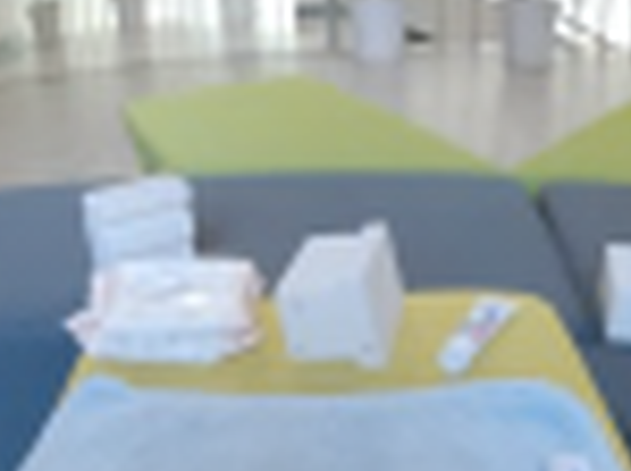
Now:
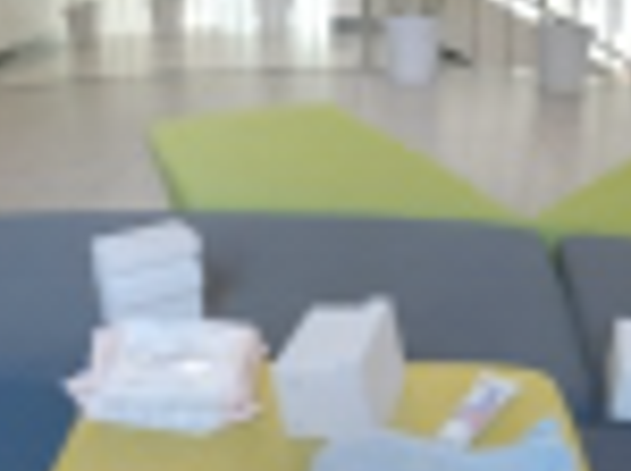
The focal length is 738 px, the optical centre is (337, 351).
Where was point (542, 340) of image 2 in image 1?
[533, 273]
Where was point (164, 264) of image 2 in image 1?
[155, 214]
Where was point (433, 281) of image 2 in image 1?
[420, 225]
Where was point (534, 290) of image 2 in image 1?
[520, 230]
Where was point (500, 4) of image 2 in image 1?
out of view
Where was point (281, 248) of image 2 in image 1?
[267, 203]
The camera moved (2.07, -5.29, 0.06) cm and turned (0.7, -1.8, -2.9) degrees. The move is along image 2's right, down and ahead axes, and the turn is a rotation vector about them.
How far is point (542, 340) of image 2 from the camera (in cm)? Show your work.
In image 1: (533, 273)
Lens distortion: small
With the camera's turn undone = (533, 273) rotated by (-0.7, 1.8, 2.9) degrees = (561, 292)
Parallax in y = 292 - 340 = -48 px
Pixels from centre = 292 - 351 = -59 px
Depth = (focal length × move down - pixels from centre × move ahead) / parallax = (738 × (-5.29) - (-59) × 0.06) / (-48) = (-3904.02 - (-3.54)) / (-48) = -3900.48 / (-48) = 81.3 cm
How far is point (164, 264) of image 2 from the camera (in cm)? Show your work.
In image 1: (155, 214)
Lens distortion: too large to triangulate
Depth by eye ≈ 76.5 cm
